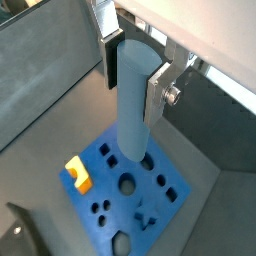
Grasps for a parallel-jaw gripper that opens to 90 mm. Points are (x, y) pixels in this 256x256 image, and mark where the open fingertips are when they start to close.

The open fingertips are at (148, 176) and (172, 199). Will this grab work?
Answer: No

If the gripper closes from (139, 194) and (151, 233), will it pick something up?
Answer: Yes

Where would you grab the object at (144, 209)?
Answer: [[134, 202], [158, 228]]

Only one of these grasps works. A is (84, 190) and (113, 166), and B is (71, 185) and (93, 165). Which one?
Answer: B

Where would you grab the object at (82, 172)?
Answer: [[74, 182], [89, 167]]

